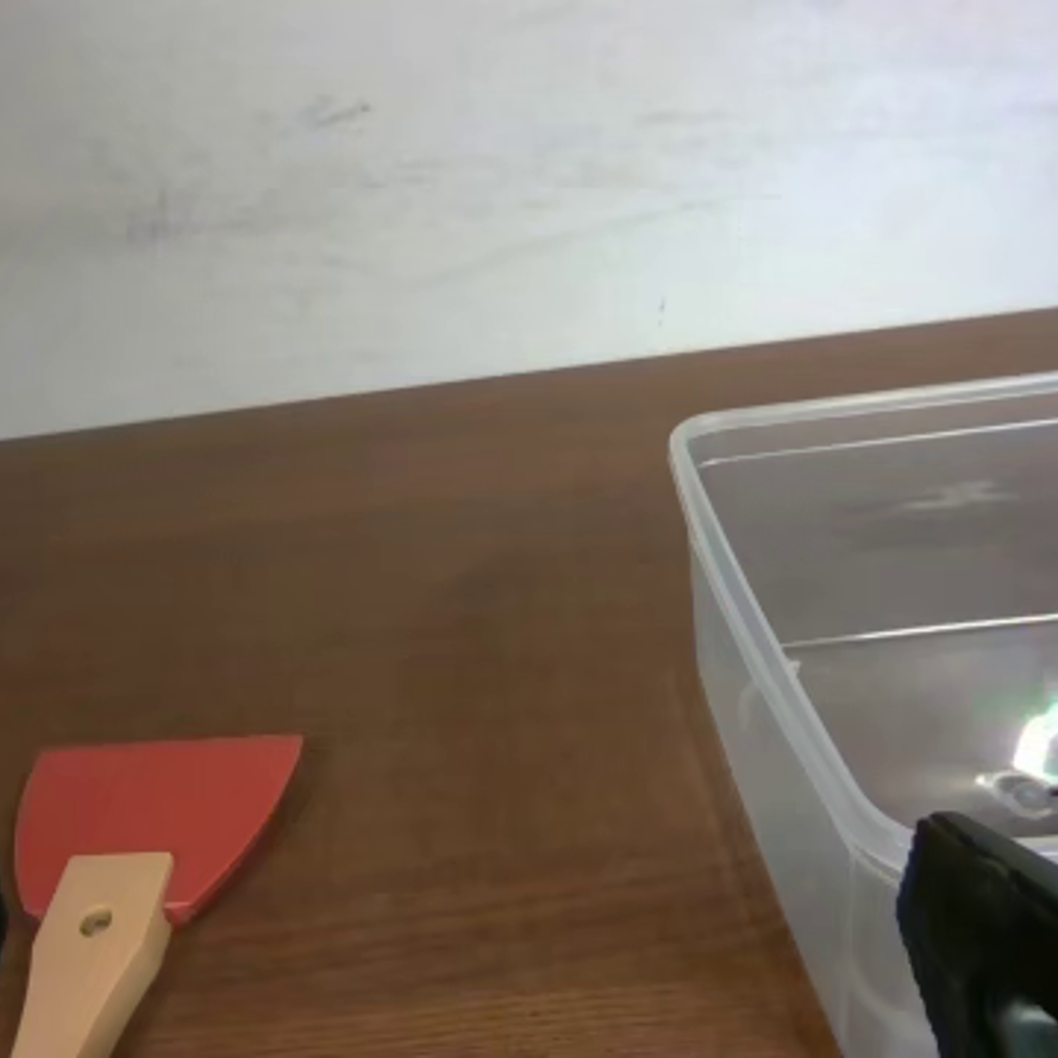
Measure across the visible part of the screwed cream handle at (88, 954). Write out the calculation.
Real span: about 3.6 cm
Edges: (33, 944), (157, 968)
Apparent span = sqrt((157 - 33)^2 + (968 - 944)^2) = 126 px
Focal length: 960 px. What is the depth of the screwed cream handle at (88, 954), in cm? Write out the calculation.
Depth = focal length * real span / apparent span = 960 * 3.6 / 126 = 27.4 cm
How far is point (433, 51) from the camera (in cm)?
52.5
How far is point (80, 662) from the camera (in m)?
0.411
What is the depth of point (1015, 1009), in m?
0.082
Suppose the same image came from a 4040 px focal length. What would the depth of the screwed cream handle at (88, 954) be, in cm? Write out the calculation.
Depth = focal length * real span / apparent span = 4040 * 3.6 / 126 = 115.4 cm
